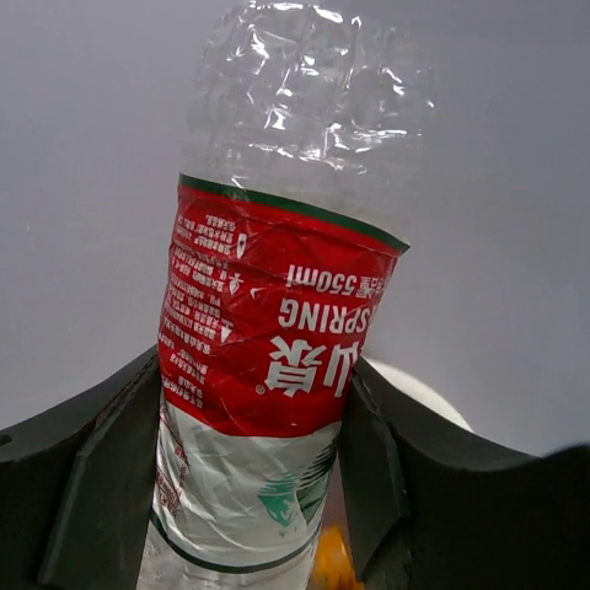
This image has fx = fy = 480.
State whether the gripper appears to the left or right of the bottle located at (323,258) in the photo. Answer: left
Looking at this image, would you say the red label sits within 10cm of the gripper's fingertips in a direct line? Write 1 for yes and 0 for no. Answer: 1
